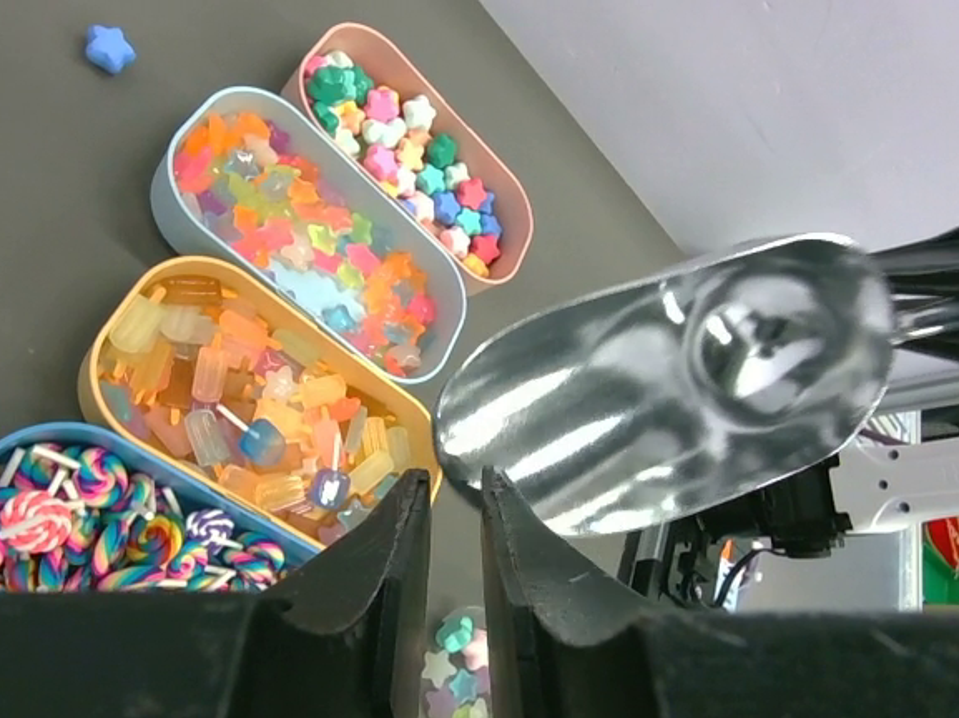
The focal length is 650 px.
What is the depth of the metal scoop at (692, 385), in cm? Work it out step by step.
Actual size ~ 13.2 cm
Edges: (445, 471), (937, 302)
Size in the image = sqrt((937 - 445)**2 + (471 - 302)**2) = 520 px
Depth = focal length * actual size / size in the image = 650 * 13.2 / 520 = 16.5 cm
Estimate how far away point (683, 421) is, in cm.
16.5
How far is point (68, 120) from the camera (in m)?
0.325
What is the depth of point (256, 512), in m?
0.306
